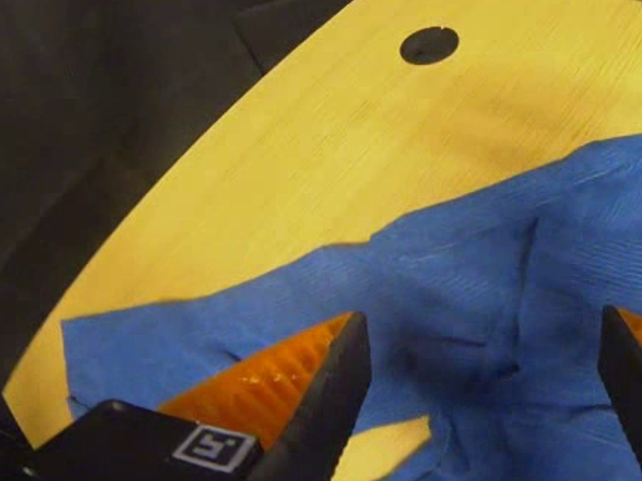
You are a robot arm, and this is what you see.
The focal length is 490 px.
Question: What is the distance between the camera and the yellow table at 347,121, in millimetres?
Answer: Maybe 391 millimetres.

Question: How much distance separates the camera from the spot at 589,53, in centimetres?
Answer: Maybe 31.1 centimetres.

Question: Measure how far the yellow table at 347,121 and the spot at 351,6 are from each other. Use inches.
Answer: 8.1 inches

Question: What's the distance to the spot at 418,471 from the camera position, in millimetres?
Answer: Depth: 237 millimetres.

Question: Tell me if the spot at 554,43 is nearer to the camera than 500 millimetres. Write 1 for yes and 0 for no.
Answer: 1

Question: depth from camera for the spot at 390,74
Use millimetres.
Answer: I'd estimate 398 millimetres.

